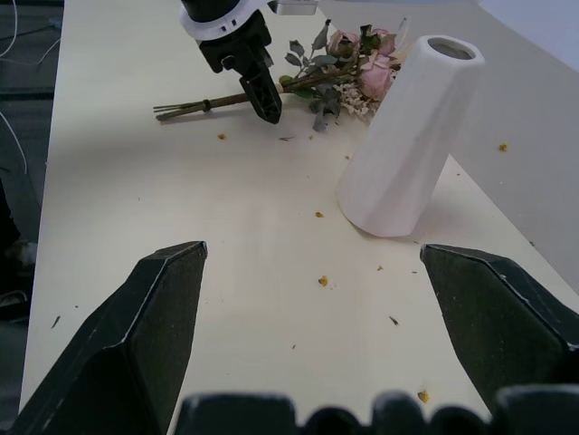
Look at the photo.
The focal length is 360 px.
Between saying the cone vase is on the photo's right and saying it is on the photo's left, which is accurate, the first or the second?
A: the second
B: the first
B
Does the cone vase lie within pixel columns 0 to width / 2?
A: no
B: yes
A
